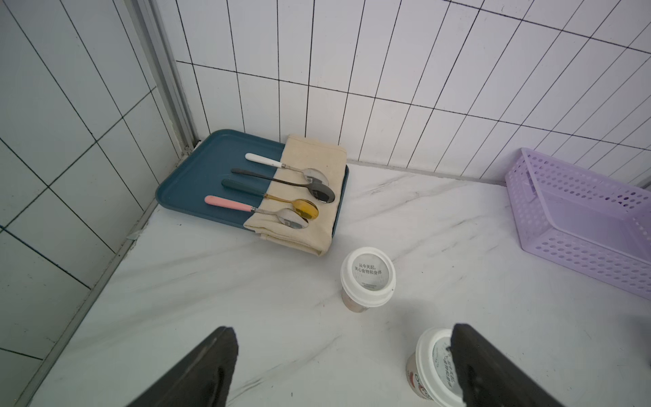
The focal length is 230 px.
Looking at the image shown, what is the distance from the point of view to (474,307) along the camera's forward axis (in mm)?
364

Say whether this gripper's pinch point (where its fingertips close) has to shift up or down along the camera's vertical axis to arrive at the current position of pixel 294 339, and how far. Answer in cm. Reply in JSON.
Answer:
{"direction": "down", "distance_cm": 11.2}

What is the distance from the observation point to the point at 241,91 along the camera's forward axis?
45.9 centimetres

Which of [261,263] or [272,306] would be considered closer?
[272,306]

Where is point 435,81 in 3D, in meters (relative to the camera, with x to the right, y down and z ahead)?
(0.193, -0.222, 0.441)

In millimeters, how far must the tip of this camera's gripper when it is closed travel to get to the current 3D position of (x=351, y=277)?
182

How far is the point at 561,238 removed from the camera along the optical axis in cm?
41.1

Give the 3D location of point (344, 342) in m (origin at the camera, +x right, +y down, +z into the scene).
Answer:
(0.011, 0.170, 0.300)

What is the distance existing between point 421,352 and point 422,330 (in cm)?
8.9

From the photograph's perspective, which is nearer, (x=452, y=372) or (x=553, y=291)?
(x=452, y=372)

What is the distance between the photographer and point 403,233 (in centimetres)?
43.1

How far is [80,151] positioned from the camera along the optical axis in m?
0.309

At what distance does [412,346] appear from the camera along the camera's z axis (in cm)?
31.2

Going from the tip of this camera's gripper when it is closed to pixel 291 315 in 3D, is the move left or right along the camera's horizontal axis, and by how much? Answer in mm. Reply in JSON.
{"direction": "left", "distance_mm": 59}

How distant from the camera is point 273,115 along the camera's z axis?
491mm

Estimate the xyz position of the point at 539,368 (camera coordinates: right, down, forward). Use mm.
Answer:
(289, 219, 324)

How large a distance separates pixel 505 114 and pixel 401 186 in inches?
10.25

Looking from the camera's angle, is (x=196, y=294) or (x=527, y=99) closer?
(x=196, y=294)

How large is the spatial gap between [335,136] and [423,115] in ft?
0.626

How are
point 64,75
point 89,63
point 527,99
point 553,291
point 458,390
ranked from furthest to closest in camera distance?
point 527,99 → point 553,291 → point 89,63 → point 64,75 → point 458,390

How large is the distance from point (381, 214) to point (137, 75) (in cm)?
48.3

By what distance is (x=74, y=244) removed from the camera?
309 mm

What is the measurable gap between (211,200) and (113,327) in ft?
0.627

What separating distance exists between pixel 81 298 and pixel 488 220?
692 millimetres

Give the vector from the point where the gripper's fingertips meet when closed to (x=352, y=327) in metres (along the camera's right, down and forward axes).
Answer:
(0.023, 0.108, 0.218)

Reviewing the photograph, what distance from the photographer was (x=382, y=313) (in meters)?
0.332

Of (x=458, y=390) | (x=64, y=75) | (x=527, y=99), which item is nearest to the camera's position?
(x=458, y=390)
